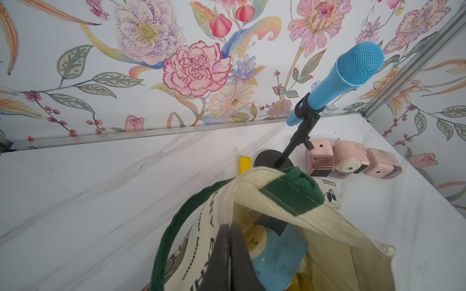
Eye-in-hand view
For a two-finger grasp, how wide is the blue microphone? 1.6 inches
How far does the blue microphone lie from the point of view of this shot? 8.1 inches
